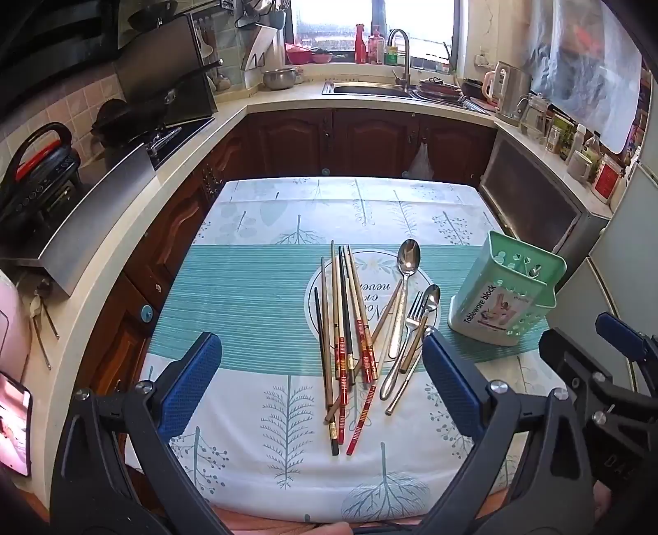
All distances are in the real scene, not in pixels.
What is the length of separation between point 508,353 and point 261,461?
1.398 ft

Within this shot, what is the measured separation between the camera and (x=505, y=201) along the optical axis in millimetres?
876

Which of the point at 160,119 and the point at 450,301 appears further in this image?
the point at 160,119

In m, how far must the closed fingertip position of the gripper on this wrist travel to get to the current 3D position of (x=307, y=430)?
0.246

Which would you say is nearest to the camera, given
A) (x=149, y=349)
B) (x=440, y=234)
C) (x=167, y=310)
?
(x=149, y=349)

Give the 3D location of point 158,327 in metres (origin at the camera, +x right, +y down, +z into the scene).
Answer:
(-0.303, 0.121, 0.388)

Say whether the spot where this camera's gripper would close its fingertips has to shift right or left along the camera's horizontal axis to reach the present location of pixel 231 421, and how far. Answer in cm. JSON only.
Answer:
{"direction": "left", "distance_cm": 12.7}

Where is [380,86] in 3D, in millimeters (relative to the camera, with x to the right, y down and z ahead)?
(325, -982, 1146)

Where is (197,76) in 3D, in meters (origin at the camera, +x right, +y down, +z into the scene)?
(-0.438, -0.652, 0.633)

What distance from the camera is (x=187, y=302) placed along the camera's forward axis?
0.423m

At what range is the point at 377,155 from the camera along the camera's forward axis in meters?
1.050

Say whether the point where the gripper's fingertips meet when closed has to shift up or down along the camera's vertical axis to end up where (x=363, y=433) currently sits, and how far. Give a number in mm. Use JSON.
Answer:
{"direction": "down", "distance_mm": 193}

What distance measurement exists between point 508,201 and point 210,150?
1.175m

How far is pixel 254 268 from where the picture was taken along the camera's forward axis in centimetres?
47.1

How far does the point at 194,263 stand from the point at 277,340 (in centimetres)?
25.3

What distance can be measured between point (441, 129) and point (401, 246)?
0.819 metres

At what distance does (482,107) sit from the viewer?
0.991 metres

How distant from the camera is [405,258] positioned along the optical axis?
0.457 m

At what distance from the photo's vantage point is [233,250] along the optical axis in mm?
502

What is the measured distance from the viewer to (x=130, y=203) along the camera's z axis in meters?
0.450

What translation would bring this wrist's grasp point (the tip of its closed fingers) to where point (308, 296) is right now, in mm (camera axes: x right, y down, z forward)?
(-24, 23, 302)

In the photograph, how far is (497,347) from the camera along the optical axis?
1.128ft

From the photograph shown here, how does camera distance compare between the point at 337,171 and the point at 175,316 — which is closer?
the point at 175,316

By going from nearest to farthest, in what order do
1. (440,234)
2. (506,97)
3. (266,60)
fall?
(440,234) < (506,97) < (266,60)

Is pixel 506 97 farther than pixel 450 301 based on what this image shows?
Yes

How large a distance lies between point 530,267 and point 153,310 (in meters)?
0.775

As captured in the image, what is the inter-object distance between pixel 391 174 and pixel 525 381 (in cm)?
103.7
